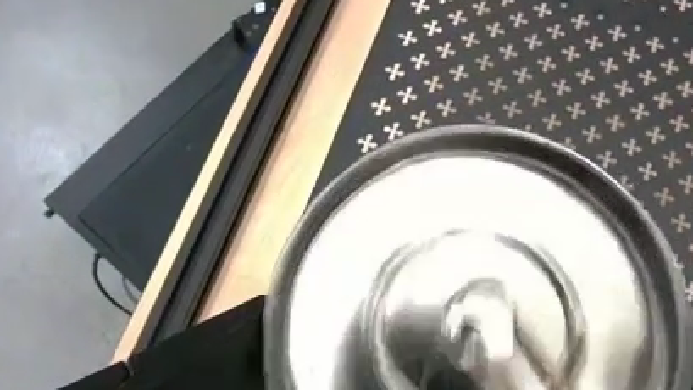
**What move in the gripper's own frame would carry the fingertips to the silvery cylindrical candle stick holder at x=475, y=314? Reply in plain English.**
Move 0.0 cm right, 0.6 cm up and 0.9 cm back.

